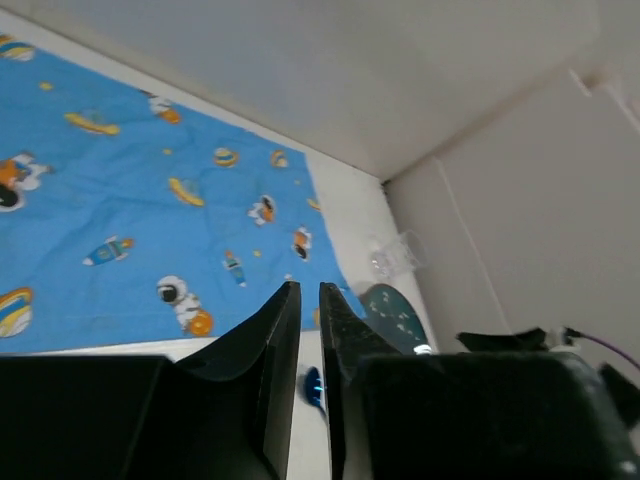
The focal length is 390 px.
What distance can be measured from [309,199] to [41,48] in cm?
44.4

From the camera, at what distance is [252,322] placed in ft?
0.330

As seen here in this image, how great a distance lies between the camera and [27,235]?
0.363 meters

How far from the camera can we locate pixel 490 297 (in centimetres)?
86.7

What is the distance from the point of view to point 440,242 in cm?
95.9

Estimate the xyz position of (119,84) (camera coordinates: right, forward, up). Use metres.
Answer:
(-0.274, 0.522, 0.217)

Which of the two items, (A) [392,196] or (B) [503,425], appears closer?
(B) [503,425]

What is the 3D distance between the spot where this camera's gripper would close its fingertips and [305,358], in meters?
0.437

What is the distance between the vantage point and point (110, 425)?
31 mm

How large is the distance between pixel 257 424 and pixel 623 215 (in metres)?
0.872

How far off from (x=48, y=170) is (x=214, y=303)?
0.228 meters

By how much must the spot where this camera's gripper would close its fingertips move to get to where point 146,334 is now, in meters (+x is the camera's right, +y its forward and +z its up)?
(-0.179, 0.257, -0.077)

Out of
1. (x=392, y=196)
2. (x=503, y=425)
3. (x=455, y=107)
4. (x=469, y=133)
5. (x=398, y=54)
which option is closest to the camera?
(x=503, y=425)

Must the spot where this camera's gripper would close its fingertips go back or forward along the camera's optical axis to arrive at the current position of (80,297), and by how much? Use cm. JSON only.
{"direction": "forward", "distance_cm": 22.5}

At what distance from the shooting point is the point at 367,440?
0.117ft

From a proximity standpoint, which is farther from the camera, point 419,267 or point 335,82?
point 419,267

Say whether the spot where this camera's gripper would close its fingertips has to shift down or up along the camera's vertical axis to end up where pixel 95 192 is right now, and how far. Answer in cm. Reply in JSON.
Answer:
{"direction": "up", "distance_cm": 7.5}

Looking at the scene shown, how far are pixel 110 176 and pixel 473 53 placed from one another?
0.644 m

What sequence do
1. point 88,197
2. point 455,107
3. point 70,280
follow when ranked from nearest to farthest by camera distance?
point 70,280, point 88,197, point 455,107

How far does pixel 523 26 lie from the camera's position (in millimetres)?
682

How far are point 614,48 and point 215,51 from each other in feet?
2.651

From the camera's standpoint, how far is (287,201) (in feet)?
2.254

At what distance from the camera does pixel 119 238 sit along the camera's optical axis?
42.9 centimetres

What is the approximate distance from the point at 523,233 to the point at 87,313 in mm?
809

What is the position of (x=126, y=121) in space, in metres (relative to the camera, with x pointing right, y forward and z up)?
(-0.255, 0.504, 0.161)

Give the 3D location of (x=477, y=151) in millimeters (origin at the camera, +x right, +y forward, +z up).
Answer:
(366, 921, 223)

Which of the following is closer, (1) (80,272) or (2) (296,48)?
(1) (80,272)
